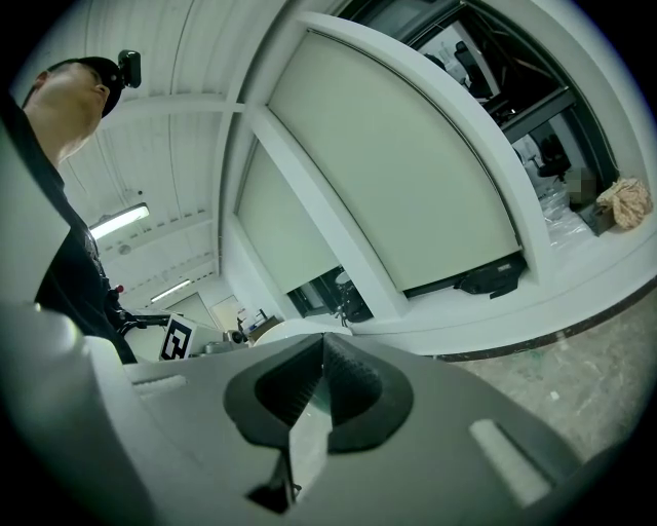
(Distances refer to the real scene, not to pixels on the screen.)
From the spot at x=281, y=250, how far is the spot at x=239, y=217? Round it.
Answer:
113 cm.
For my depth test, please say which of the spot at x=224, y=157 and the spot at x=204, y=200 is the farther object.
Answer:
The spot at x=204, y=200.
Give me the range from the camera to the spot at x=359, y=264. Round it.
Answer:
90 cm.
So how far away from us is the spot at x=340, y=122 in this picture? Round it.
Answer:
72 cm.
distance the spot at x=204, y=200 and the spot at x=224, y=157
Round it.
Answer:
88 cm.
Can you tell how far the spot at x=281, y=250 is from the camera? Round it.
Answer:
168 cm.
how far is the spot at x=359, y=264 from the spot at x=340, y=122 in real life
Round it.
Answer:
84 cm.
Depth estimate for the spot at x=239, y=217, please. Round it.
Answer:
219 cm.
